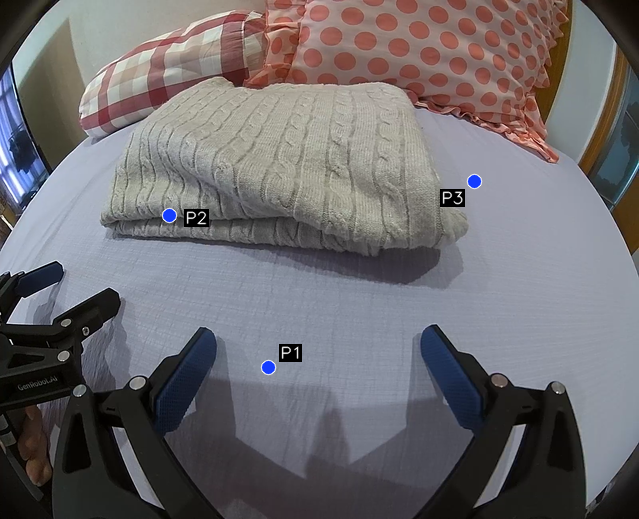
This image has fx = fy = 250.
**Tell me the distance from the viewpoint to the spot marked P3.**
Approximately 0.179m

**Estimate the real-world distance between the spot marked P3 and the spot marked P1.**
Approximately 0.214m

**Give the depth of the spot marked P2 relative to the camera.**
Approximately 0.131m

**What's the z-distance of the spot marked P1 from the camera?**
Approximately 0.100m

